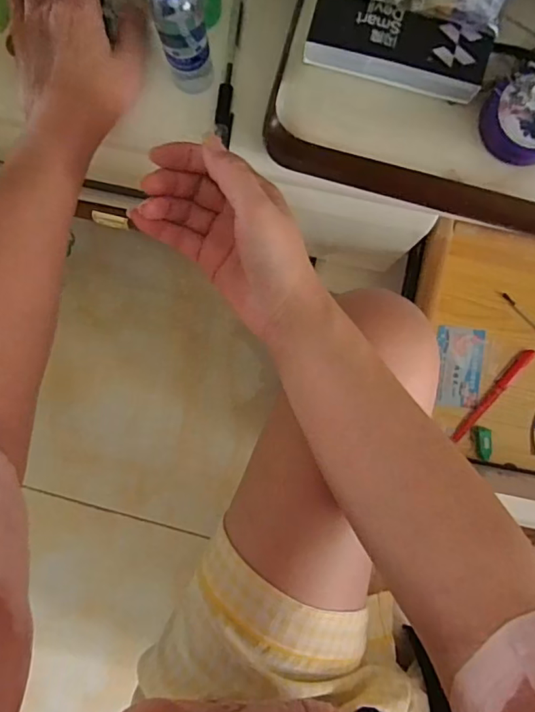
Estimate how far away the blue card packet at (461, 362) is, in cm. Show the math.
Edge pixels: (462, 327), (456, 408)
True size ≈ 9.3 cm
Apparent size = sqrt((462 - 456)^2 + (408 - 327)^2) = 81 px
Focal length ≈ 510 px
Distance = focal length * true size / apparent size = 510 * 9.3 / 81 = 58.6 cm
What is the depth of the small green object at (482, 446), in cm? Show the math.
Edge pixels: (479, 425), (482, 462)
True size ≈ 4.2 cm
Apparent size = sqrt((482 - 479)^2 + (462 - 425)^2) = 37 px
Distance = focal length * true size / apparent size = 510 * 4.2 / 37 = 57.9 cm
